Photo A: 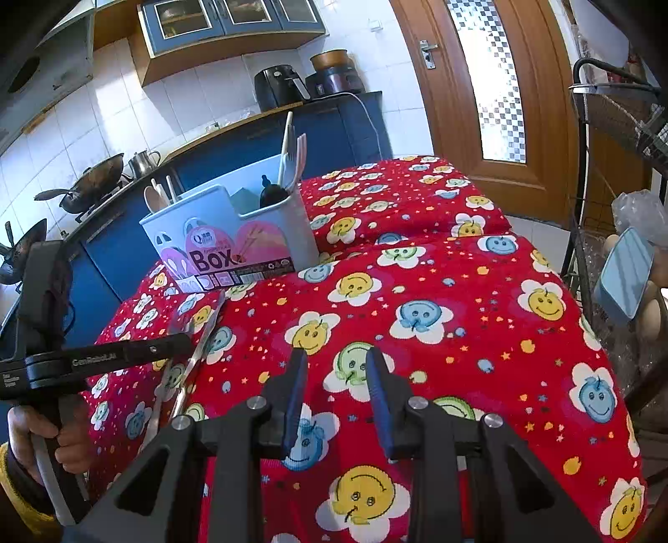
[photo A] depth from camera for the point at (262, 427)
7.1 centimeters.
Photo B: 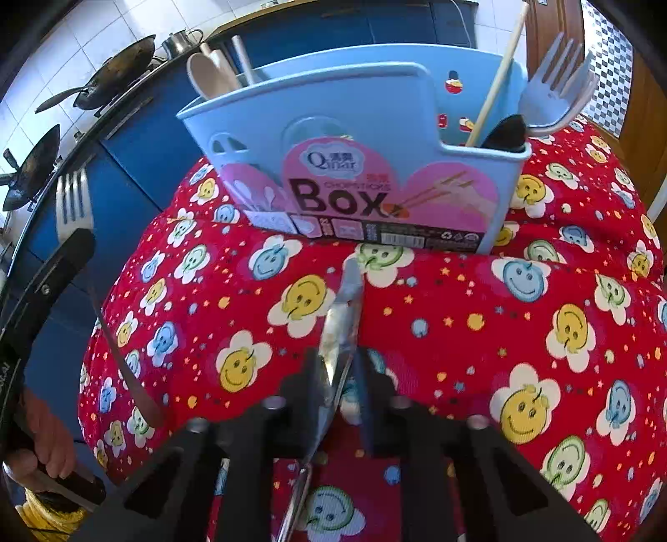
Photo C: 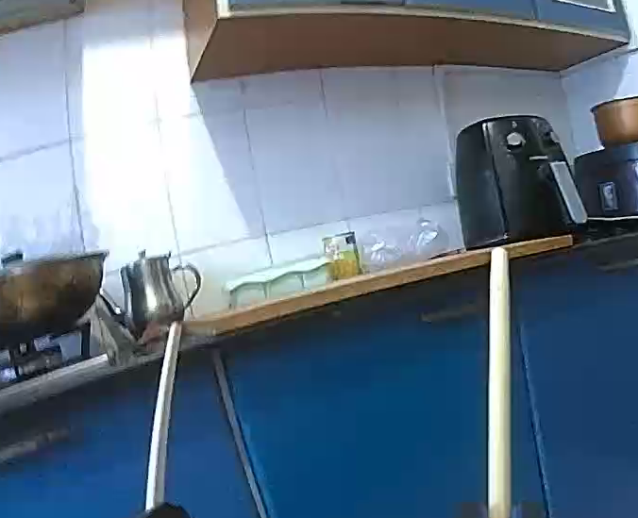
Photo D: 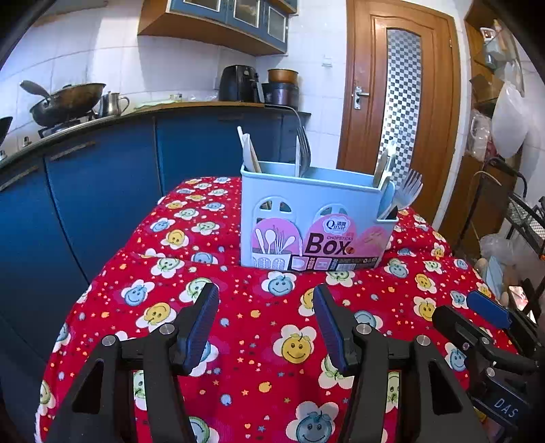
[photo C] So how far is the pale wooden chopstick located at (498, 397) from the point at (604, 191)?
131.4 centimeters.
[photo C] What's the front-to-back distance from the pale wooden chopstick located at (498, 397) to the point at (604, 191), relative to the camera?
113.7 centimeters.
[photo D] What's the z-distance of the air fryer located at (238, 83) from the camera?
100.8 centimeters.
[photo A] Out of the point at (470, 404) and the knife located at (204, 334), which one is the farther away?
The knife located at (204, 334).
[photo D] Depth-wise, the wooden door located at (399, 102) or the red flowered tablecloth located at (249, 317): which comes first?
The red flowered tablecloth.
